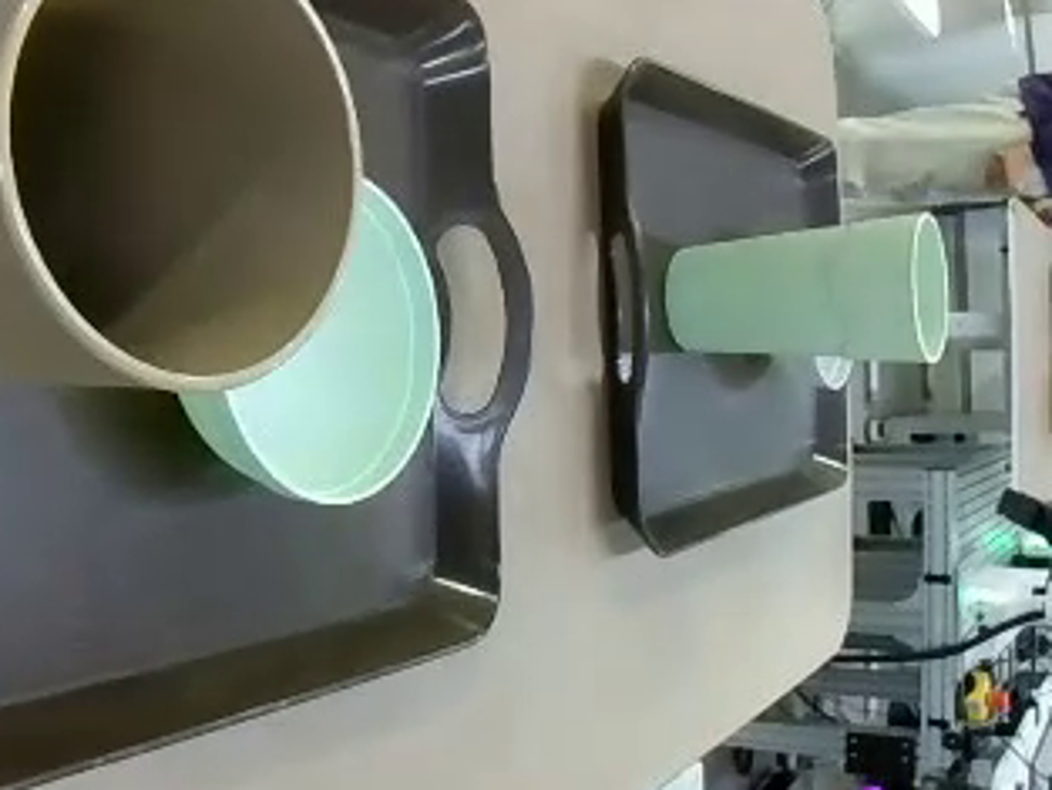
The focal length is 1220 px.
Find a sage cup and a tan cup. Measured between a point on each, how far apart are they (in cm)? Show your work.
Sage cup: at (804, 284), depth ≈ 68.2 cm
Tan cup: at (52, 156), depth ≈ 28.3 cm
Gap in the image plane ≈ 27.6 cm
Depth gap = 68.2 - 28.3 = 39.9 cm
Total distance = √(gap in the image plane² + depth gap²) = √(27.6² + 39.9²) = 48.5 cm
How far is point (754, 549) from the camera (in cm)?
89.2
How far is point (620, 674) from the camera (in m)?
0.705
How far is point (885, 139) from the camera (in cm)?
267.5
